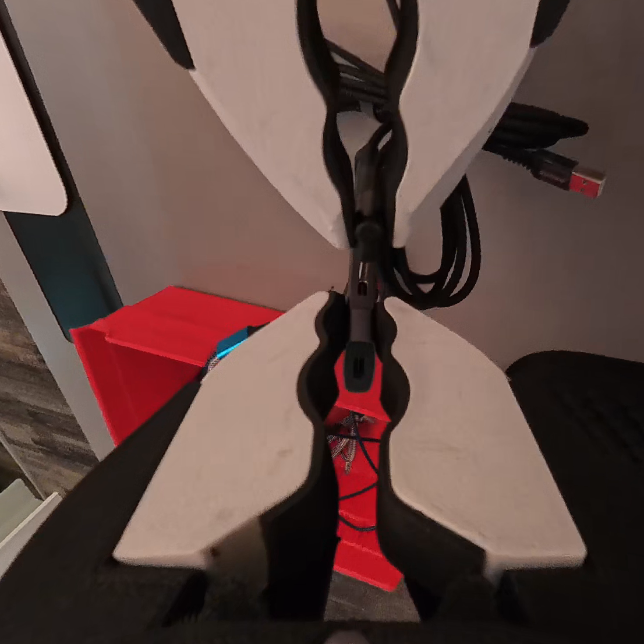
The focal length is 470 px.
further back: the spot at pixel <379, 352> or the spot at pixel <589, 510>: spot at pixel <379, 352>
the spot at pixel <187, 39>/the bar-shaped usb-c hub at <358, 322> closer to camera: spot at pixel <187, 39>
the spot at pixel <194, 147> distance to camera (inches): 14.6
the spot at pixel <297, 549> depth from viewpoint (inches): 2.8
